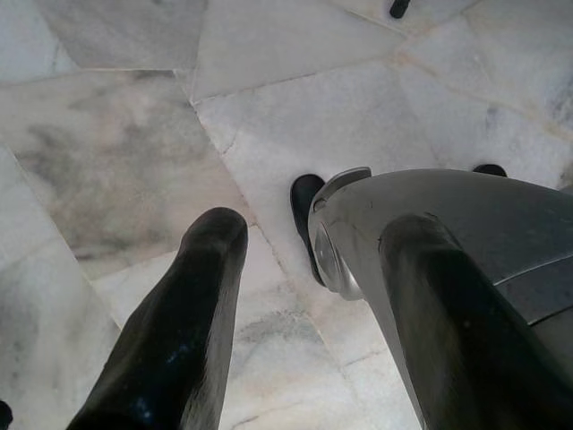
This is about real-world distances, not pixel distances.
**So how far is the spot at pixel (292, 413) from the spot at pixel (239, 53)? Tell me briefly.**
Estimated: 612mm.

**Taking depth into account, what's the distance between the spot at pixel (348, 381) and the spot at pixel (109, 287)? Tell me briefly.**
Roughly 440mm.

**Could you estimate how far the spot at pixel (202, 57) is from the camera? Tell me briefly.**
Approximately 560mm.

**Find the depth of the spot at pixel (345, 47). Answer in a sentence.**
It's 561mm away.

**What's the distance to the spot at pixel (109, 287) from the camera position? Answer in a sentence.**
That's 599mm.

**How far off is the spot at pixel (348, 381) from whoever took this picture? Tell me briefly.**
Somewhere near 627mm.

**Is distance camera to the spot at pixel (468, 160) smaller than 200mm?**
no

